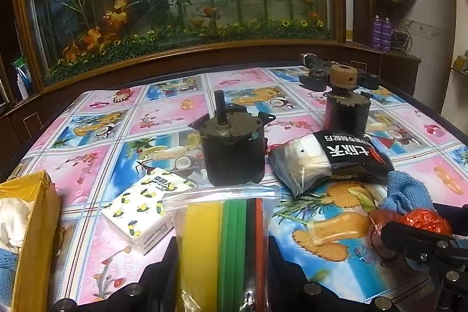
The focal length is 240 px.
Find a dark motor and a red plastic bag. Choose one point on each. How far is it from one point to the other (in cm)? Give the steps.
Dark motor: at (233, 150), depth ≈ 19.9 cm
Red plastic bag: at (419, 215), depth ≈ 11.3 cm
Gap across the image ≈ 12.5 cm
Depth gap = 19.9 - 11.3 = 8.6 cm
Distance = √(gap across the image² + depth gap²) = √(12.5² + 8.6²) = 15.2 cm
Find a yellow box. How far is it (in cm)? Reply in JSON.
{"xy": [31, 229], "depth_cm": 15.1}
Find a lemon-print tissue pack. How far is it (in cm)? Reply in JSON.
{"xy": [144, 215], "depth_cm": 17.9}
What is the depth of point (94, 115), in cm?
44.1
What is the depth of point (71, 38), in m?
0.989
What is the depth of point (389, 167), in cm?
20.1
